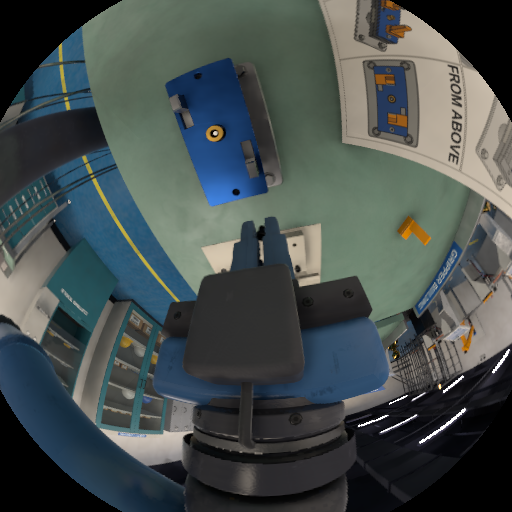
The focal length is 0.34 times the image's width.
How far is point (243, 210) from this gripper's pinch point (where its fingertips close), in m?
0.088

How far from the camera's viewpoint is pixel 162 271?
1.553 meters

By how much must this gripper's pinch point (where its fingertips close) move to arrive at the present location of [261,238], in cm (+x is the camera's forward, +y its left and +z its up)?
(-0.3, 0.1, -0.7)

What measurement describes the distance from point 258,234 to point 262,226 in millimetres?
14

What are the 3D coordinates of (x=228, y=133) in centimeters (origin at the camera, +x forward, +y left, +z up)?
(11.7, 2.3, 10.0)

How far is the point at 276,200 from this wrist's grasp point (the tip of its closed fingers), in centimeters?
8.5

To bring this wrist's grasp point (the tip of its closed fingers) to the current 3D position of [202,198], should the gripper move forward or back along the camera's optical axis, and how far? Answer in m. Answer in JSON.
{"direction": "forward", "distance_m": 0.061}

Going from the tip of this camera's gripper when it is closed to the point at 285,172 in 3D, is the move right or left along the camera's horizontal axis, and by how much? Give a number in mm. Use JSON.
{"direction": "right", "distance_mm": 31}

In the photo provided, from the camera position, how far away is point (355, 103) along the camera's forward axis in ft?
0.368

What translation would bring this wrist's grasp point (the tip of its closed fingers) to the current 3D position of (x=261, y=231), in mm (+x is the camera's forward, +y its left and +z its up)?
(-8, 1, -1)

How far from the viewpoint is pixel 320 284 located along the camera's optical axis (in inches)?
2.81

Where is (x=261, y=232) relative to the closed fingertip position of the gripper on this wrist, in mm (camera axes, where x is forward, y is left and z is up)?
(-9, 1, -2)

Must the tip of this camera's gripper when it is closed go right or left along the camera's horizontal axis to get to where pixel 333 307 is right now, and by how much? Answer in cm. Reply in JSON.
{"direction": "right", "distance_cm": 2.5}

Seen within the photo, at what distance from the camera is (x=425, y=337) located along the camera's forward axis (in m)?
2.213

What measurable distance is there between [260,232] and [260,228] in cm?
1.0

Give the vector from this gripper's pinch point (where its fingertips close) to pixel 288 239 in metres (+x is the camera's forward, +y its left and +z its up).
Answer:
(0.087, -0.041, 0.001)

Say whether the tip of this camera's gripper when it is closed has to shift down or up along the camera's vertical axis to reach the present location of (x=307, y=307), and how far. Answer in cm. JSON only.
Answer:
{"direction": "down", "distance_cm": 4.2}

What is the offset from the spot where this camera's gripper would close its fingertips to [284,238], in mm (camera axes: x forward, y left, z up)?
(-39, -14, -10)

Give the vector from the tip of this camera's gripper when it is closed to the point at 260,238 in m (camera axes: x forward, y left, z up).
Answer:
(-0.004, 0.001, -0.007)
